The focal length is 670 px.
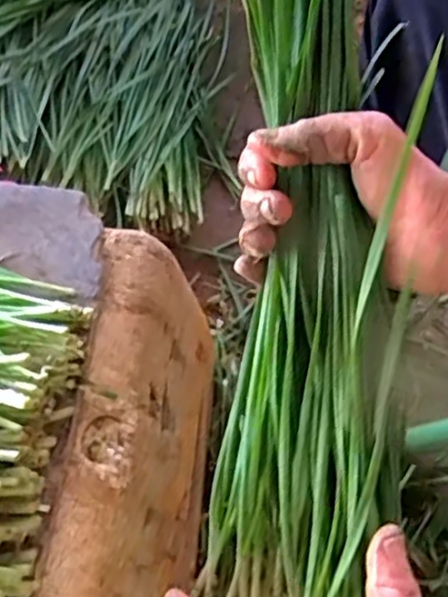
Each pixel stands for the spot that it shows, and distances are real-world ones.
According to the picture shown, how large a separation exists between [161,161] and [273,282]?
0.46 m

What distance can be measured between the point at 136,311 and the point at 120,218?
278 millimetres

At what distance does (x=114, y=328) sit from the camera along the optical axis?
456 mm

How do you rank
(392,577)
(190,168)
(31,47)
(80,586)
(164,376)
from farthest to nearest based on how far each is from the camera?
(190,168) → (31,47) → (164,376) → (80,586) → (392,577)

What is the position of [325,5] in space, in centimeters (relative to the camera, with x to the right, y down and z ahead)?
(4.8, -13.9, 30.2)

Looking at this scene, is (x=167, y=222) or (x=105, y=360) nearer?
(x=105, y=360)

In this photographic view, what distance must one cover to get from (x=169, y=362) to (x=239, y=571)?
0.19 meters

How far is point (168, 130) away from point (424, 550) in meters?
0.52

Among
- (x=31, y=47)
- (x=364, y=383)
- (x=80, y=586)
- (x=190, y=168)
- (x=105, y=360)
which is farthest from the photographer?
(x=190, y=168)

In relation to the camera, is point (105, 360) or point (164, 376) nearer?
point (105, 360)

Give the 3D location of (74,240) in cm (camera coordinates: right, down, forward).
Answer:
(-10.3, -4.1, 46.6)

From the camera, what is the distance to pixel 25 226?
47.2 centimetres

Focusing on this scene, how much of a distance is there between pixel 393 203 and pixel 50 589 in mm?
290

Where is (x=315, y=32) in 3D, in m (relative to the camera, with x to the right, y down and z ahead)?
(0.043, -0.126, 0.304)

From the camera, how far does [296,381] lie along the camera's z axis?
0.34 m

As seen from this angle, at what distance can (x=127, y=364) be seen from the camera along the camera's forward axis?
0.45 m

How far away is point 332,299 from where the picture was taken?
12.94 inches

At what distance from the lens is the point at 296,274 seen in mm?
330

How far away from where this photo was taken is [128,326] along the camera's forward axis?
459 millimetres

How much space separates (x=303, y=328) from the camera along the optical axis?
0.33m

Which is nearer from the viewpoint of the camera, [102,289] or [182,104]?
[102,289]

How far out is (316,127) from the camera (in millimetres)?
294

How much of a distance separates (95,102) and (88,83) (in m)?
0.03
